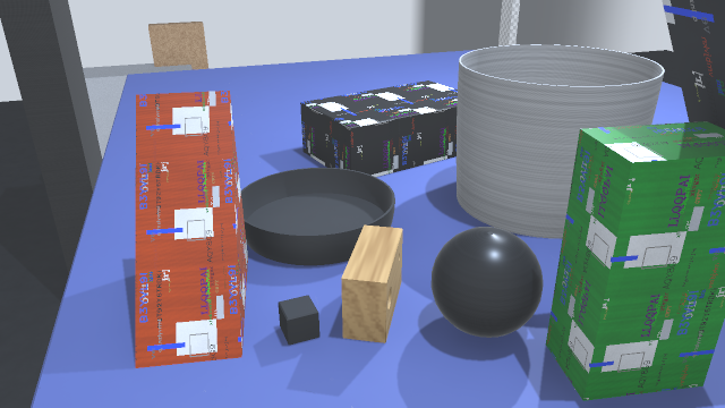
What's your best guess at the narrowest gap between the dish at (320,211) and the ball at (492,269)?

7.8 centimetres

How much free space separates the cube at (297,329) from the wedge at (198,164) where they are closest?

2.3 centimetres

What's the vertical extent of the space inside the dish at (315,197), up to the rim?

2.4 centimetres

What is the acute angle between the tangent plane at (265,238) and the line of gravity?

4 deg

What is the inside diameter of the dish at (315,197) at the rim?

12.8 centimetres

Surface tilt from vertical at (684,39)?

26 deg

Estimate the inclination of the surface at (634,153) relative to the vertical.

90 deg

